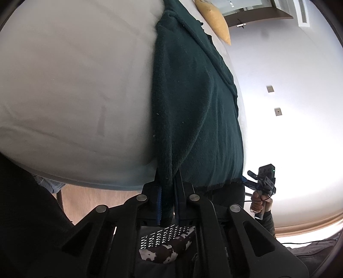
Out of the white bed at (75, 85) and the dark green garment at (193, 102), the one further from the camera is the dark green garment.
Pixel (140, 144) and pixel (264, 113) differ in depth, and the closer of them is pixel (140, 144).
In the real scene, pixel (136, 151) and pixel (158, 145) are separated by 2cm, point to point.
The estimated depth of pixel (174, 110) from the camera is 15cm.
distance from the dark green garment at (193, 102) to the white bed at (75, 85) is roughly 14cm
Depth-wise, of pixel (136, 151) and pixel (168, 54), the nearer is pixel (136, 151).
